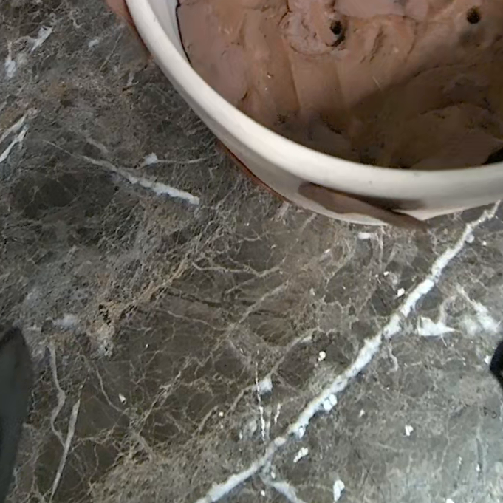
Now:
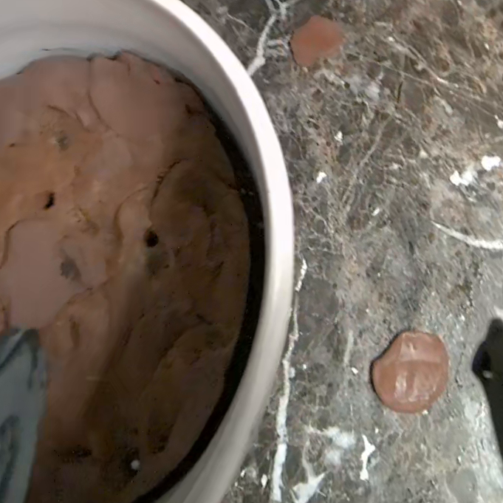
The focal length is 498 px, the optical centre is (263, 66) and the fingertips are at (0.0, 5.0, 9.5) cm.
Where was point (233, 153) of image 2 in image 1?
out of view
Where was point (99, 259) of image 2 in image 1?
[425, 1]
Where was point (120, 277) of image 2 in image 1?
[433, 27]
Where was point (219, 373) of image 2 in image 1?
[486, 151]
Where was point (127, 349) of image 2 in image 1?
[413, 81]
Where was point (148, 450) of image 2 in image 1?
[386, 165]
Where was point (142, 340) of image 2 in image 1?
[428, 83]
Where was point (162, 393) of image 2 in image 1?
[422, 133]
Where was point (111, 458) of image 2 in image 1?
[355, 149]
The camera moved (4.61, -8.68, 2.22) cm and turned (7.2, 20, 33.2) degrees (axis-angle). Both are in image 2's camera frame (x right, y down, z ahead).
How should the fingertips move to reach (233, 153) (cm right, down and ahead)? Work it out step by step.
Match in image 1: out of view, so can't triangulate
Depth by eye ≈ 23.5 cm
Right of the camera ≈ -1.4 cm
Down from the camera ≈ 3.8 cm
Offset = (right, down, depth) - fingertips = (-1.4, 3.8, 23.5) - (0.0, 5.0, 9.5) = (-1.4, -1.2, 14.0) cm
Between the fingers? no
